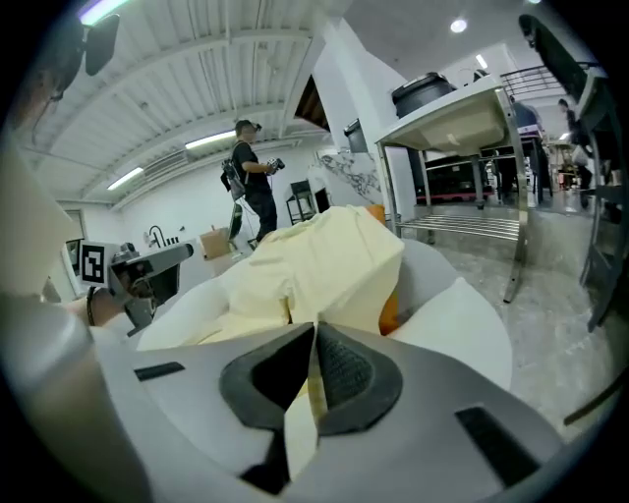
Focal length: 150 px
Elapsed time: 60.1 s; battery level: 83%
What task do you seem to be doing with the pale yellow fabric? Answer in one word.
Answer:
Folding
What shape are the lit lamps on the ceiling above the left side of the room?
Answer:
They are long, straight bars.
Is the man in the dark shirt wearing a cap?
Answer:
Yes, he is wearing a cap.
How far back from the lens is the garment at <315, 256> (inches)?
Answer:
14.0
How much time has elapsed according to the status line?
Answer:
The elapsed time is 60.1 s.
